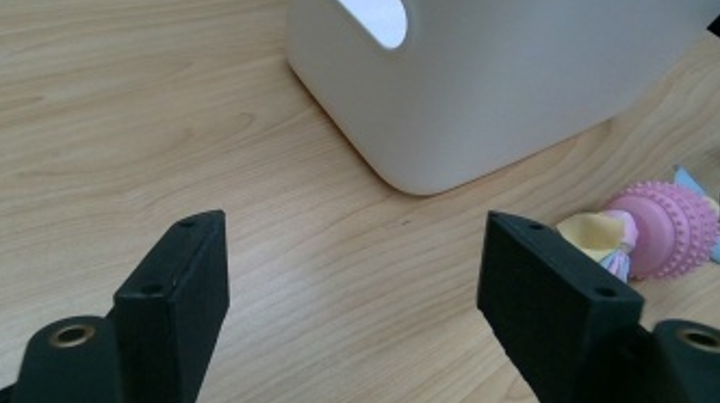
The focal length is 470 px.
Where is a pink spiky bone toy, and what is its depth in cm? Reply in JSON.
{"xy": [653, 235], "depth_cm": 24.9}
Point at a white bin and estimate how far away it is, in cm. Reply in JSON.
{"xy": [465, 59], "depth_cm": 20.1}
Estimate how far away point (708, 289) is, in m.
0.29
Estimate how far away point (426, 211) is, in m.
0.29
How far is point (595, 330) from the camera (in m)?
0.07
